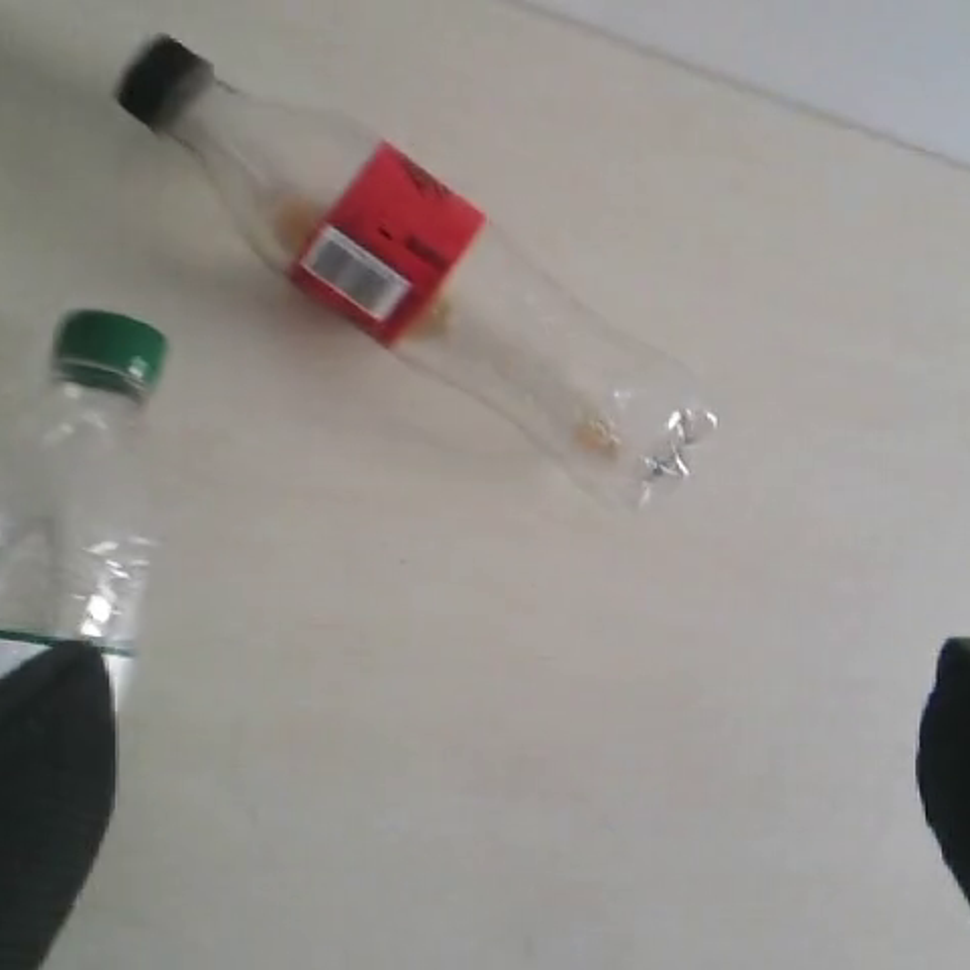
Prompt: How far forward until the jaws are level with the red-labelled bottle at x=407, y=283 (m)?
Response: 0.242 m.

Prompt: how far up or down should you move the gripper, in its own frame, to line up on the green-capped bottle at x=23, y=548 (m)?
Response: Down: 0.074 m.

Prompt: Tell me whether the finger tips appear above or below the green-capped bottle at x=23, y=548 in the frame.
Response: Below.

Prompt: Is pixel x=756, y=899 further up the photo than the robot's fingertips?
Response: No.

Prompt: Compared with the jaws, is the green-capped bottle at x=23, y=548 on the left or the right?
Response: Left.

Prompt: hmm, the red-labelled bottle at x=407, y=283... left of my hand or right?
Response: Left.

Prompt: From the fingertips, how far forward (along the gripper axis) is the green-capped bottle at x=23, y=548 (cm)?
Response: 19.4 cm.

